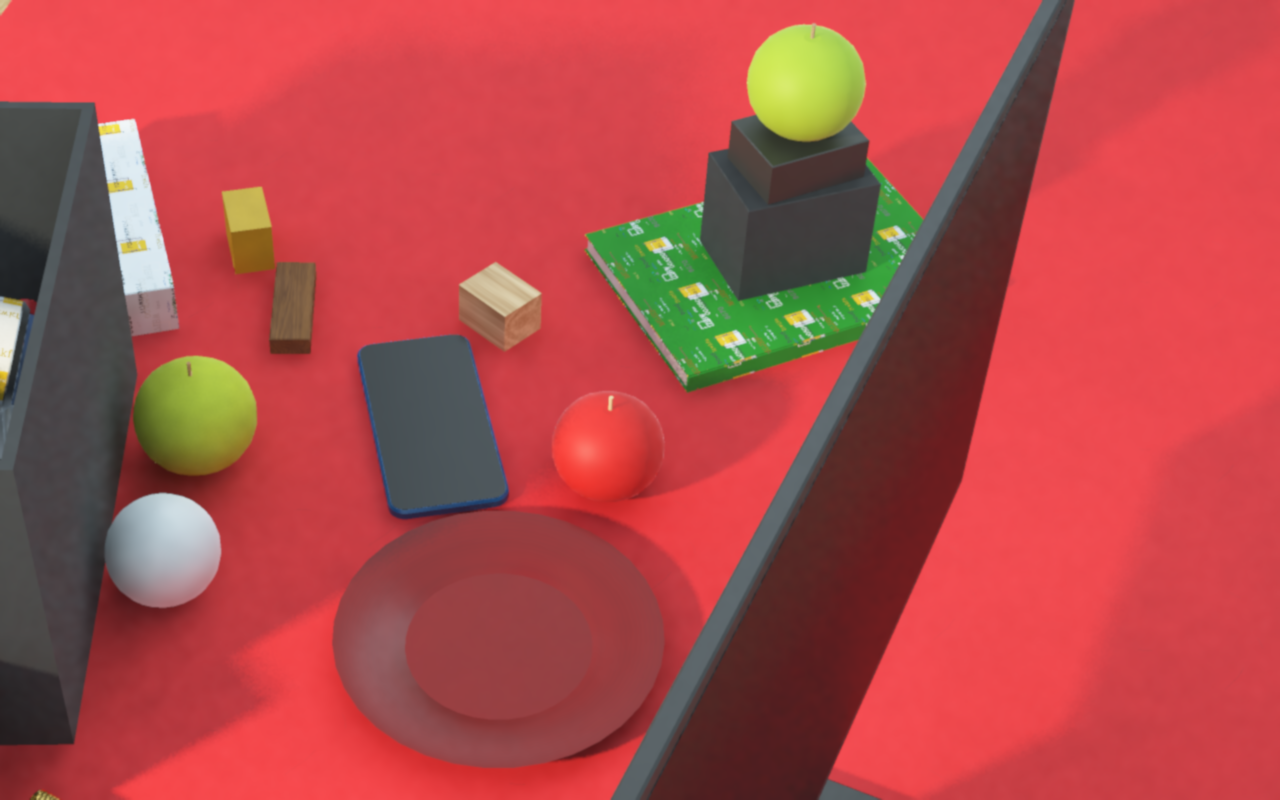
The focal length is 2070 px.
**Camera-wise, the block at (x=500, y=306) or the spot at (x=496, y=669), which is closer?**
the spot at (x=496, y=669)

**Length of the straight line joining the box at (x=794, y=159) and the block at (x=500, y=306)?**
approximately 0.22 m

**Which is further off, the spot at (x=357, y=692) or the box at (x=794, y=159)?**
the box at (x=794, y=159)

**For this image, is the ball at (x=162, y=550) less than 0.5 m away from the camera?**
no

